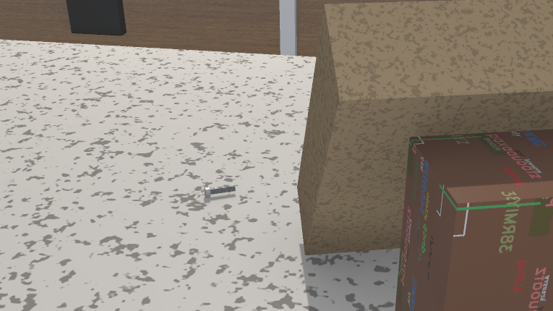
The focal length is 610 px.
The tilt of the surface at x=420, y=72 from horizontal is 35 degrees.
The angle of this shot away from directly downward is 65 degrees.
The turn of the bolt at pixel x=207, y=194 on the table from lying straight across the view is 15 degrees.
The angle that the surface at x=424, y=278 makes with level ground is 90 degrees.
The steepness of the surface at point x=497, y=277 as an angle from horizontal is 90 degrees.
